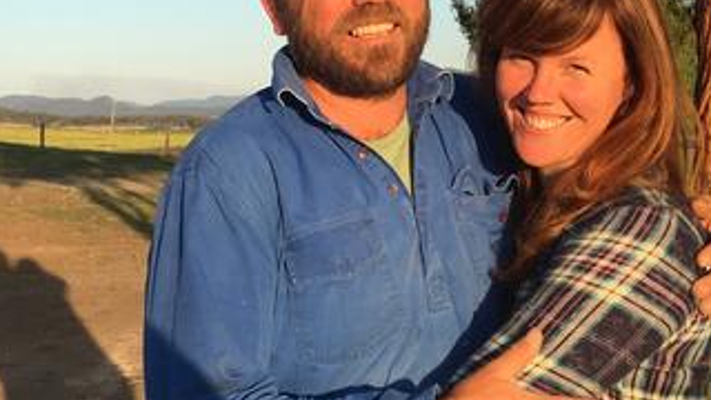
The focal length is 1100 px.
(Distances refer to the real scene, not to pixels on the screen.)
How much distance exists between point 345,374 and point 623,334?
411mm

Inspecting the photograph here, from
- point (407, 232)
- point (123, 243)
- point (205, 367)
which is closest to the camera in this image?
point (205, 367)

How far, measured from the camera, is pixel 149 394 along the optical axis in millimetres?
1573

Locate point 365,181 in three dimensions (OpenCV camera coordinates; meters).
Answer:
(0.02, -0.03, 1.76)

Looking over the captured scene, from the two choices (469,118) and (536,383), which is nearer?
(536,383)

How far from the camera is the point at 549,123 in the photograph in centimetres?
181

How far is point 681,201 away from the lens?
5.64 ft

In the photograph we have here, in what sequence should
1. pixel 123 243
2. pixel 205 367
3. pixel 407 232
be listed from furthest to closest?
1. pixel 123 243
2. pixel 407 232
3. pixel 205 367

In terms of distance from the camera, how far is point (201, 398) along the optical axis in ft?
4.85

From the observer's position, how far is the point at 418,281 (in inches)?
68.8

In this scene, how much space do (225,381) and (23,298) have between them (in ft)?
31.6

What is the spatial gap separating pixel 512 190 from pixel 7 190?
66.9ft

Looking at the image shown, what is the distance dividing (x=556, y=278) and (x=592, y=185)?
0.66 ft

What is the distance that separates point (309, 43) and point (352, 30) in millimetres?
74

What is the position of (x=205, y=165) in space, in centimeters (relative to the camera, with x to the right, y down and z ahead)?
(-22, -5, 161)

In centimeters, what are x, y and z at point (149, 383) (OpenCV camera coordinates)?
(-29, 26, 157)

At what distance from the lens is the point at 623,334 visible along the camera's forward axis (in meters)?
1.55

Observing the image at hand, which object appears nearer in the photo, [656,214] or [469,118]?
[656,214]

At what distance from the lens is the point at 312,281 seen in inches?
64.8

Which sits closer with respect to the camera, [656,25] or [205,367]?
[205,367]

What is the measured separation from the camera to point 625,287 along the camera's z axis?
1.56 meters

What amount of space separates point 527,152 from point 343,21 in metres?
0.38

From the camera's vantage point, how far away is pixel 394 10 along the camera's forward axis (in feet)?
6.02
